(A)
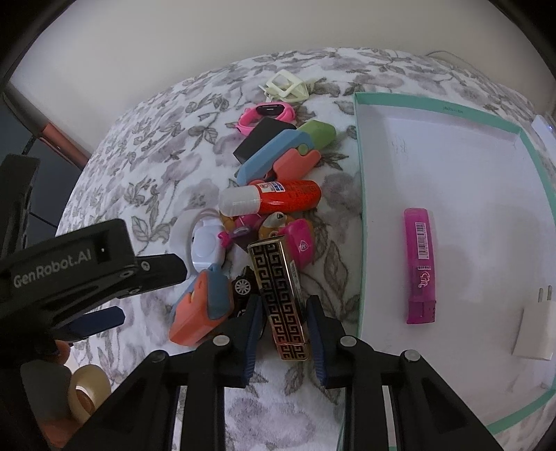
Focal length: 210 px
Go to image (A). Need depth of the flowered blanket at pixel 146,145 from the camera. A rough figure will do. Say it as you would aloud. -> Three hundred eight millimetres
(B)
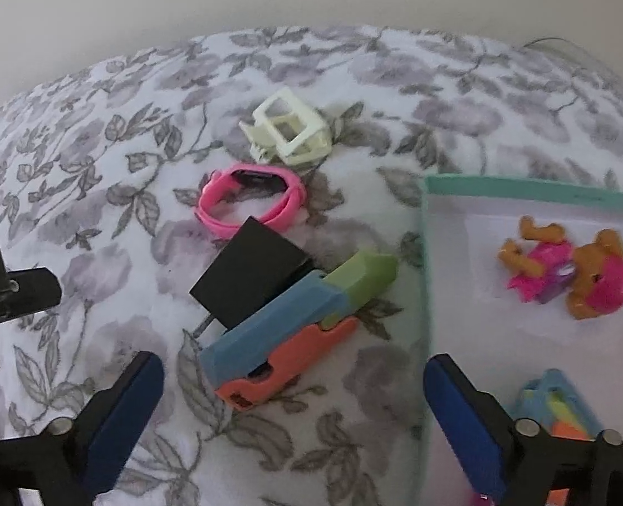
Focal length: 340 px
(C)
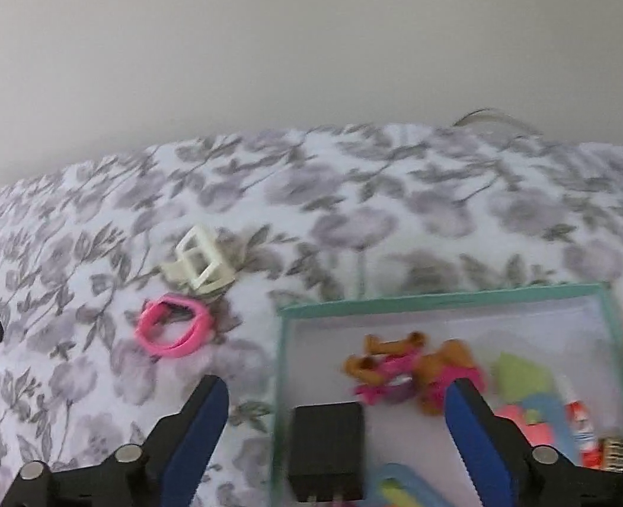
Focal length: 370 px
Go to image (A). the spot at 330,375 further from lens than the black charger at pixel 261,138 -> No
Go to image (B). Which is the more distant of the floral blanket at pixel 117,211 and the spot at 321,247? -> The floral blanket at pixel 117,211
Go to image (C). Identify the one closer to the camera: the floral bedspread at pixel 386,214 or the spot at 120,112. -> The floral bedspread at pixel 386,214
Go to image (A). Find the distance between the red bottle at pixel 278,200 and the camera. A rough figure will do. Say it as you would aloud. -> One hundred thirty-seven millimetres
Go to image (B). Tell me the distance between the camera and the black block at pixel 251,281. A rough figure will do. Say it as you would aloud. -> One hundred fifty-six millimetres
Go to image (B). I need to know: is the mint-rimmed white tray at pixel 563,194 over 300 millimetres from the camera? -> No
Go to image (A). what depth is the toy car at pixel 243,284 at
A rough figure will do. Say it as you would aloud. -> One hundred twenty-seven millimetres
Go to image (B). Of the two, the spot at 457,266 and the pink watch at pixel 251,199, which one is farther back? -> The pink watch at pixel 251,199
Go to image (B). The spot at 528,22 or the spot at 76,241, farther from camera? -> The spot at 528,22
